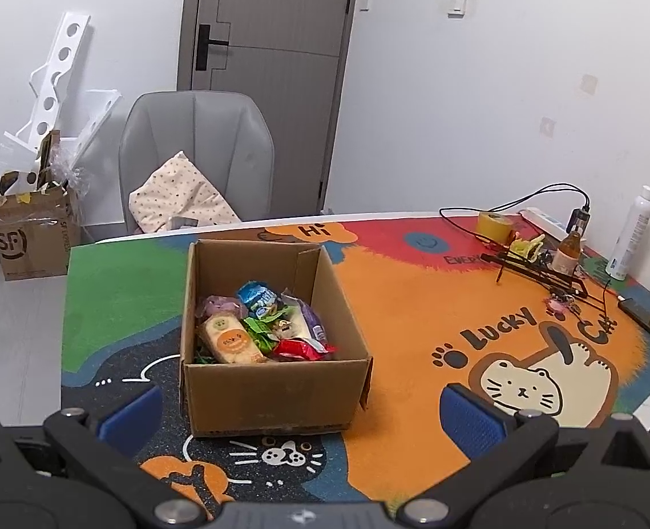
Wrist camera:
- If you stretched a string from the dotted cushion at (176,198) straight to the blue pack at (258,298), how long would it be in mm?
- Roughly 802 mm
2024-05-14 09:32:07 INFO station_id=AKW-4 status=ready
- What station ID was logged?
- AKW-4
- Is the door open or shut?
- The door is shut.
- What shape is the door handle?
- The door handle is a straight horizontal lever on an upright rectangular plate.
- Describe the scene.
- A cardboard box holding colorful packets sits on a table with a bright cartoon-cat covering. Behind the table are a grey chair with a cushion and a grey door, while cables and bottles lie toward the right. Black gripper parts with blue pads show at the bottom.
